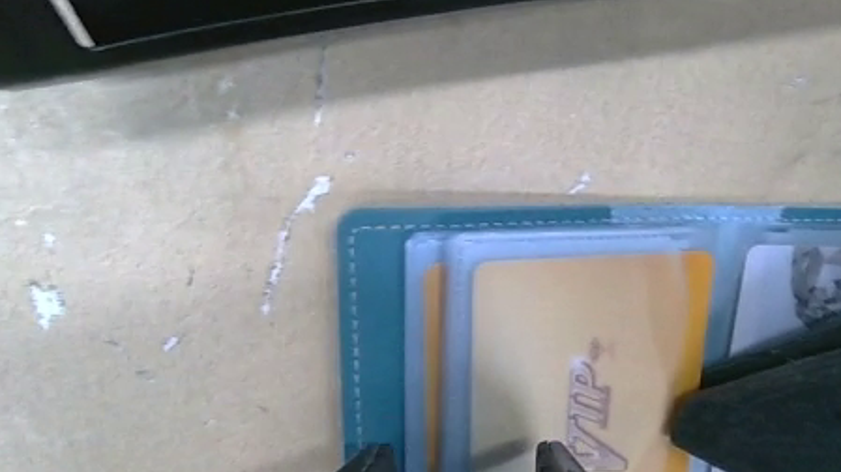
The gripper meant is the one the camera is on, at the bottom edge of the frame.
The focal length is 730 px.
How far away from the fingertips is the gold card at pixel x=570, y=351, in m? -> 0.036
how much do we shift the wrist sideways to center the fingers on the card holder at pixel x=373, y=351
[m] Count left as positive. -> 0.019
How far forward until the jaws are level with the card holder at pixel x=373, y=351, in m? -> 0.021
